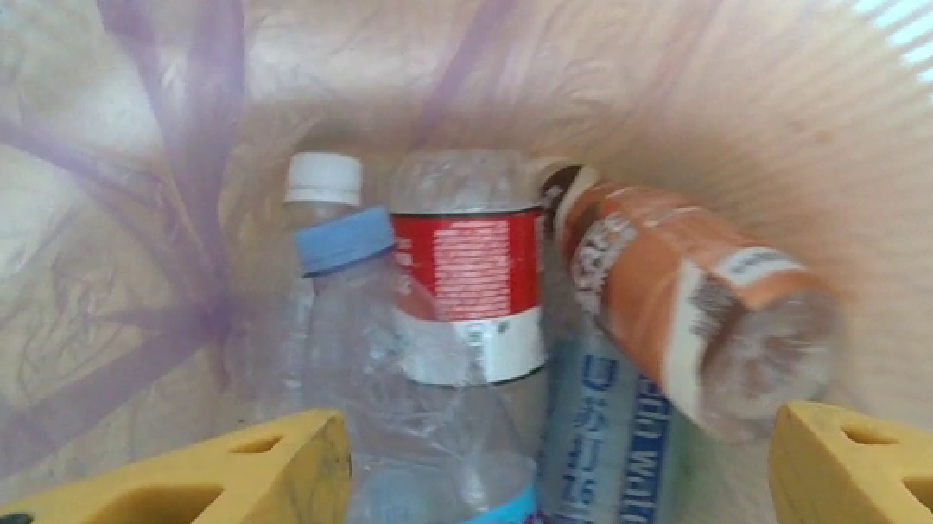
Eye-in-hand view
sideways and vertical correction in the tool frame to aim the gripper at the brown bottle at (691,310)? To center the brown bottle at (691,310) on the tool axis, the gripper moves 0.039 meters right and 0.043 meters down.
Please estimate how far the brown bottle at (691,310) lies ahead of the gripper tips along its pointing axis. About 0.091 meters.
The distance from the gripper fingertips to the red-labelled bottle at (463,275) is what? 0.163 meters away.
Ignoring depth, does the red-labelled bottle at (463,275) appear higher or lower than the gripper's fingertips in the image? In the image, the red-labelled bottle at (463,275) appears higher than the gripper's fingertips.
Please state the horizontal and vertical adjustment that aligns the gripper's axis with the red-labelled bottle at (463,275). The gripper should go 0.034 meters left and 0.067 meters down.
